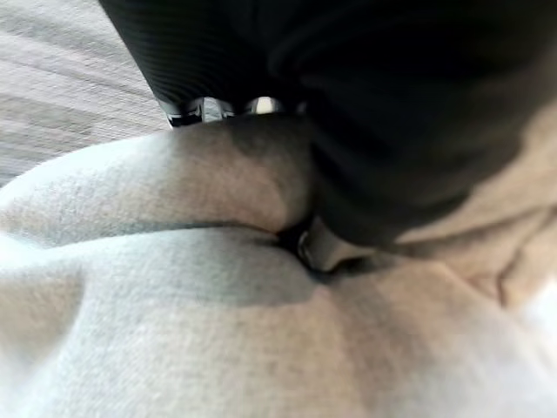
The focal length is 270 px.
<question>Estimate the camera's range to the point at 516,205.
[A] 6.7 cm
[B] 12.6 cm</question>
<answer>A</answer>
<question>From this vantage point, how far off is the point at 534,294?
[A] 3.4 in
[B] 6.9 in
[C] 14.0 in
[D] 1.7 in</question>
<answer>A</answer>
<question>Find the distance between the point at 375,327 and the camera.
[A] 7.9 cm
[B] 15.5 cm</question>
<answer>A</answer>
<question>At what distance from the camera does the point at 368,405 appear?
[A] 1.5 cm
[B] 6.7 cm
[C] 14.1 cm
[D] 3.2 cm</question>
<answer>B</answer>
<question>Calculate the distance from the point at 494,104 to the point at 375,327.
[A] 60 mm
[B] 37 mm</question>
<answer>A</answer>
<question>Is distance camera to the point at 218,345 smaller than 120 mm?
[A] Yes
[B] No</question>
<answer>A</answer>
